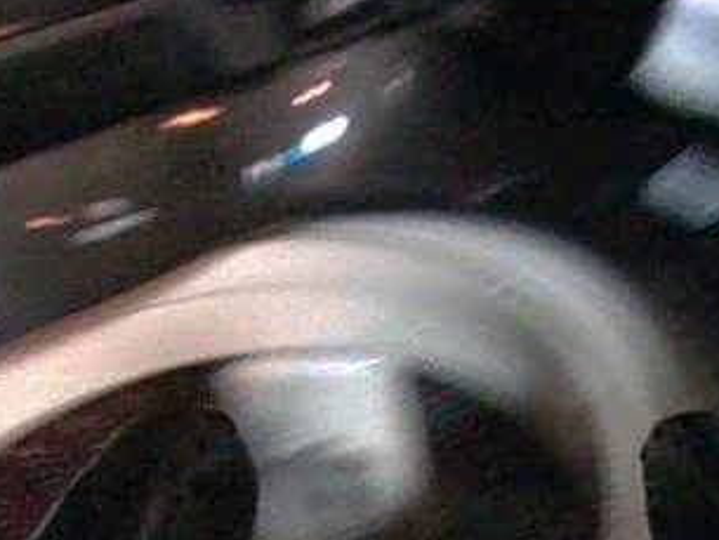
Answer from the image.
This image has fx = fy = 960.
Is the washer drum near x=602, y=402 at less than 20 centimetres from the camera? No.
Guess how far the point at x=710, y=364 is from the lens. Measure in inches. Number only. 14.7
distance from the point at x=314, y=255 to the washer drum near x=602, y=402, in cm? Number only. 19.2
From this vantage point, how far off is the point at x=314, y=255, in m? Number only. 0.555
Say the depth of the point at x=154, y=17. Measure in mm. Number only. 456
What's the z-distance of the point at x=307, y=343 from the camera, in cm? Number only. 59.7
